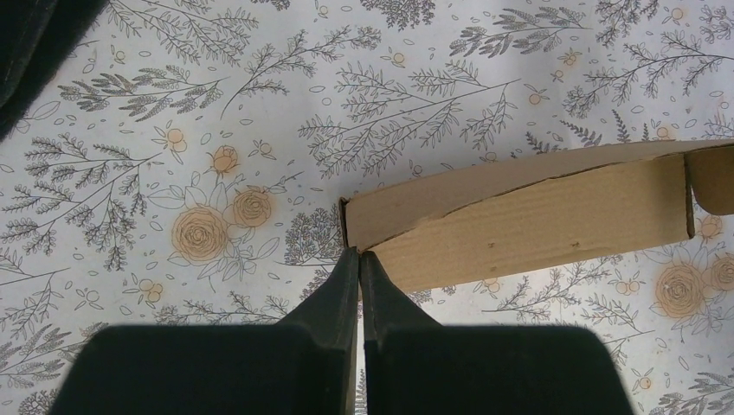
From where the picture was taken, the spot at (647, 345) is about 286 millimeters away.
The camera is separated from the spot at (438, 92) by 275 millimeters.
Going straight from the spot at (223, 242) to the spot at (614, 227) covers 240 millimeters.
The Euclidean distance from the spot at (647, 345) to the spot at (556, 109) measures 197 millimeters.
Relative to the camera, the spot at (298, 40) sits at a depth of 267 millimeters.
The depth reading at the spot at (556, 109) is 281 millimeters.
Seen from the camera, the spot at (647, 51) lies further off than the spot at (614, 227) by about 100 millimeters.
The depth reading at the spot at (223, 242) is 263 millimeters.
